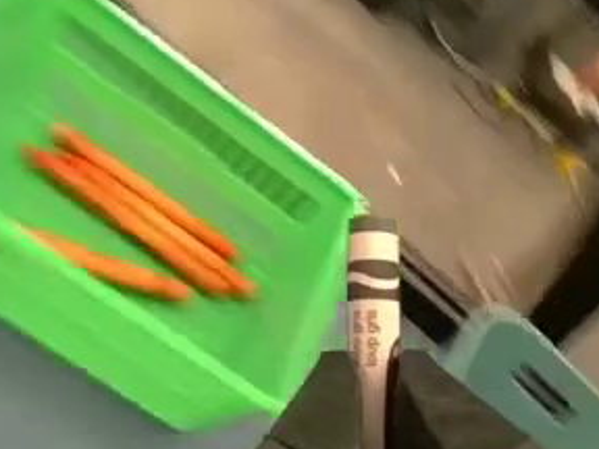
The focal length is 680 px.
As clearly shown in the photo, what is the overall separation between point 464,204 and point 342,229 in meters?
1.912

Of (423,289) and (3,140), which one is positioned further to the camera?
(423,289)

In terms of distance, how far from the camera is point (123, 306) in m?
0.183

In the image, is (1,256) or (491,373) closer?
(1,256)

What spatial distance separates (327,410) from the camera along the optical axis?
79 mm

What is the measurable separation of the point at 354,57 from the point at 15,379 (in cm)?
216.7

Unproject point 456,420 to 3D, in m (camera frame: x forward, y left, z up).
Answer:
(0.076, -0.018, -0.023)

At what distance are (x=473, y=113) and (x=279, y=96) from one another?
3.186ft

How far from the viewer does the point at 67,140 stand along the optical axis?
0.889ft

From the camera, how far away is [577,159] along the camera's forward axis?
9.458ft

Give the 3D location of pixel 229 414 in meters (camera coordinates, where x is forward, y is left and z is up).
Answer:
(0.202, 0.021, -0.058)

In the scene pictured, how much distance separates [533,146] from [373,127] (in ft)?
3.087

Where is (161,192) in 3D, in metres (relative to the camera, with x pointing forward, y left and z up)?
(0.281, 0.056, 0.013)

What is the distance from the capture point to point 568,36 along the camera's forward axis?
3072 mm

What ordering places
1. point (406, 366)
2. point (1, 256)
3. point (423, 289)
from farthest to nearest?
point (423, 289) > point (1, 256) > point (406, 366)

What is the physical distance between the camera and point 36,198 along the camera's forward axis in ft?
0.838

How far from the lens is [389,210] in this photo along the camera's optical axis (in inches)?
73.18

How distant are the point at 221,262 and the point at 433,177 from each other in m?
1.882

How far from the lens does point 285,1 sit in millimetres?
2222

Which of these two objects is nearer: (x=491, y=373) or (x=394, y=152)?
(x=491, y=373)

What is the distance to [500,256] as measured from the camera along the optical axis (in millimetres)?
2046

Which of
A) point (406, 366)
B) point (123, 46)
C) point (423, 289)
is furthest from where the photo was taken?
point (423, 289)

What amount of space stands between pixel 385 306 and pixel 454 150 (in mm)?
2258
